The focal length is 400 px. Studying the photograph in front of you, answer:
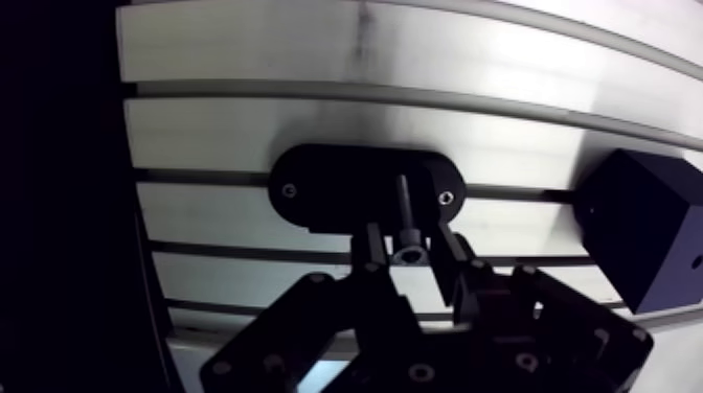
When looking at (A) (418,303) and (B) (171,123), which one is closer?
(B) (171,123)

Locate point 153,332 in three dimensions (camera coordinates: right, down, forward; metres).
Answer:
(-0.128, 0.093, 0.250)

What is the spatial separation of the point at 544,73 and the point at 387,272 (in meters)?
0.14

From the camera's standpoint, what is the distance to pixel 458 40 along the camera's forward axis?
17.6cm

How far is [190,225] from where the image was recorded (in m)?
0.23

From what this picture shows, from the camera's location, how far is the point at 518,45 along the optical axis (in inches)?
6.94

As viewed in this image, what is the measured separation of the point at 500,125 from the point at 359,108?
76mm

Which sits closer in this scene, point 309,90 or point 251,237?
point 309,90

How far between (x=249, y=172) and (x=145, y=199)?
0.216 feet

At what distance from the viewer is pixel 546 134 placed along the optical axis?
0.20 metres

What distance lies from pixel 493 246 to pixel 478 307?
0.14m

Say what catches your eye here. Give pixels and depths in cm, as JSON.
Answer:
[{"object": "black oval holder", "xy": [335, 188], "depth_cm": 20.3}, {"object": "slotted bench", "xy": [314, 43], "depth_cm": 17.8}, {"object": "dark block", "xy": [649, 230], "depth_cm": 17.1}]

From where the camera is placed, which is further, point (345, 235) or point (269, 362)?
point (345, 235)

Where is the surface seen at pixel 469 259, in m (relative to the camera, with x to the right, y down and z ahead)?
(0.049, 0.022, 0.142)

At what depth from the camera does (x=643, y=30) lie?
166mm

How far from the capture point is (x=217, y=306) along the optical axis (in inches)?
10.51

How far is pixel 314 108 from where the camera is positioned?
0.637ft

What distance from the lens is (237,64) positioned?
18.2 centimetres
